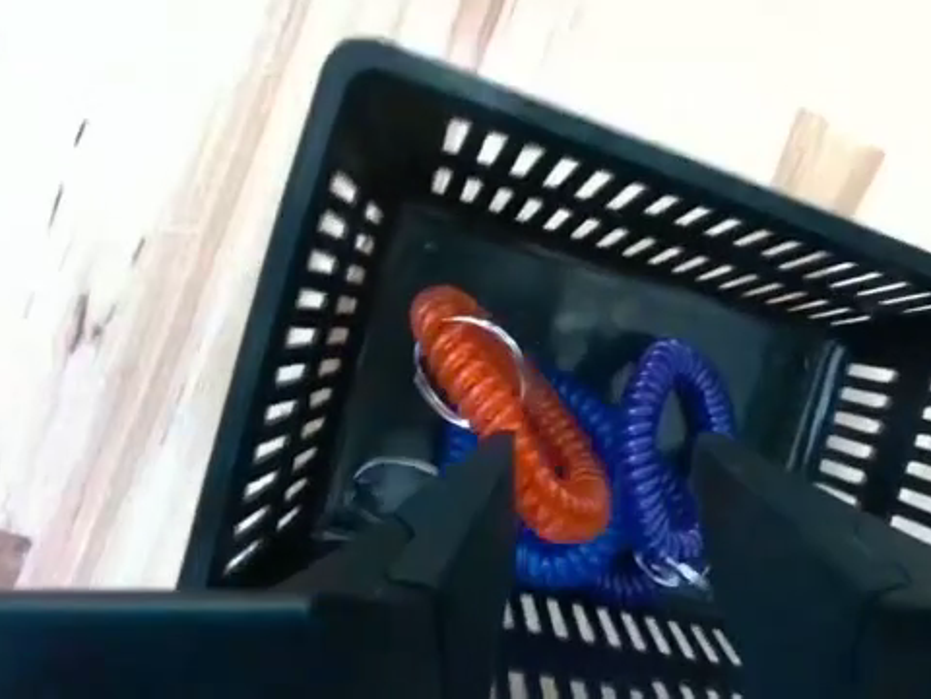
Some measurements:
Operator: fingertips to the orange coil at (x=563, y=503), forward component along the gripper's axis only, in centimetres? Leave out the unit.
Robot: 0.8
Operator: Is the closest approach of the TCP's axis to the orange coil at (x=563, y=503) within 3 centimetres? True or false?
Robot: true
